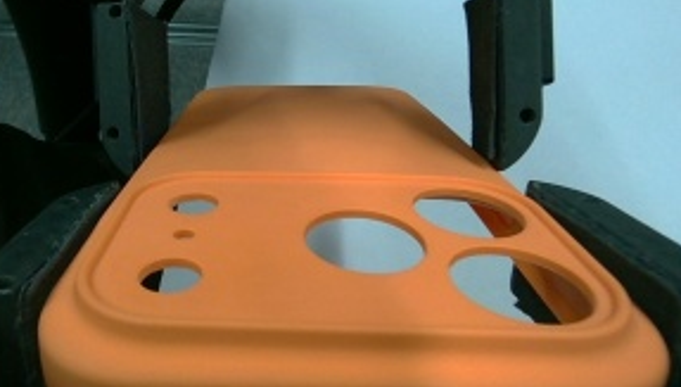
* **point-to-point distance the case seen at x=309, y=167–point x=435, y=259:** 0.03 metres.
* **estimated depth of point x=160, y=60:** 0.13 metres.
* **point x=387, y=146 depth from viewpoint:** 0.11 metres.
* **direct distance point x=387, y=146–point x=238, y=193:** 0.04 metres.
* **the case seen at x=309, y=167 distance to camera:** 0.09 metres.
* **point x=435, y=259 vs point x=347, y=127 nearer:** Point x=435, y=259.
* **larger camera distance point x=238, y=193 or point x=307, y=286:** Point x=238, y=193.
